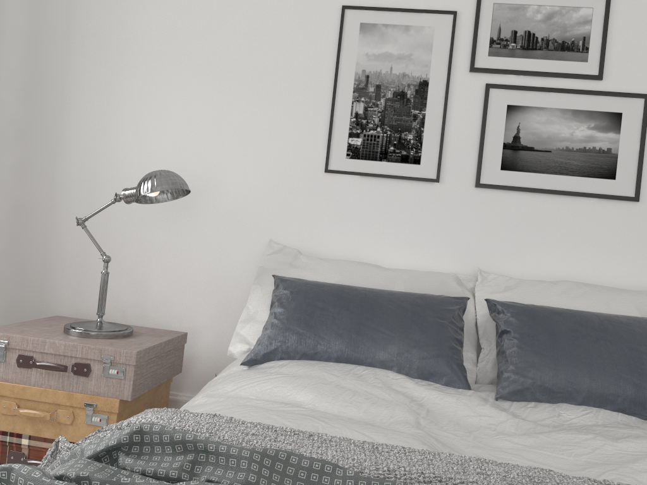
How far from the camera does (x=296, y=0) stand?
274 cm

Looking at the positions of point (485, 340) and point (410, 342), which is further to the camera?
point (485, 340)

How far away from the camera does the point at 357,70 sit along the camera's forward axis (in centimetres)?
269

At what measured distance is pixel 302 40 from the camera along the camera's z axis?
108 inches

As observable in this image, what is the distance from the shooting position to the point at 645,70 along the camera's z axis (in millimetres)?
2533

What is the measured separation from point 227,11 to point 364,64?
2.44 ft

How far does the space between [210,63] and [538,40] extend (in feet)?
5.14

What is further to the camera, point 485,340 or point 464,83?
point 464,83

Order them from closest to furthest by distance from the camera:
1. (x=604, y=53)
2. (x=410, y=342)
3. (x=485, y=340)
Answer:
(x=410, y=342)
(x=485, y=340)
(x=604, y=53)

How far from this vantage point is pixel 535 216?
102 inches

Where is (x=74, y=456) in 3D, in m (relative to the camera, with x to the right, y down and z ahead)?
(-0.48, 0.42, 1.09)

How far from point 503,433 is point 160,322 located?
5.84 feet

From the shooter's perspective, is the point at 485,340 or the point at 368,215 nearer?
the point at 485,340

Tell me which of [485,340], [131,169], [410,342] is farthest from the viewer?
[131,169]

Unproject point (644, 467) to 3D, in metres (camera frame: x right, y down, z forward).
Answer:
(0.78, 0.55, 1.37)

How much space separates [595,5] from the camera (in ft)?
8.39

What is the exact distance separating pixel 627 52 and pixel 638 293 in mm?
1101

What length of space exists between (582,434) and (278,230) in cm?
160

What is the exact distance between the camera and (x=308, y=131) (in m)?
2.72

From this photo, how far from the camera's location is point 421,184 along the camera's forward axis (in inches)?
104

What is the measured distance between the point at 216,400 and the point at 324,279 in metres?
0.84

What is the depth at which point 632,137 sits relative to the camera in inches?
99.5

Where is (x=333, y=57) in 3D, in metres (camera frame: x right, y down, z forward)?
(0.05, -0.89, 2.71)
